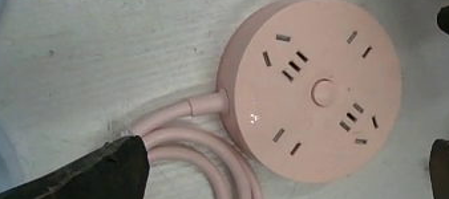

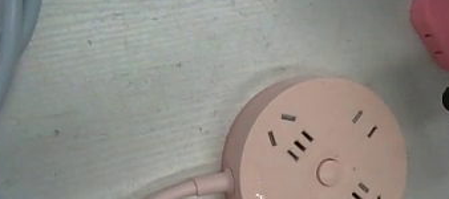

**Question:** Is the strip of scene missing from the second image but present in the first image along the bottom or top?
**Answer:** Bottom.

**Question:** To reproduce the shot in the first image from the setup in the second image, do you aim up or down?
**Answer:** Down.

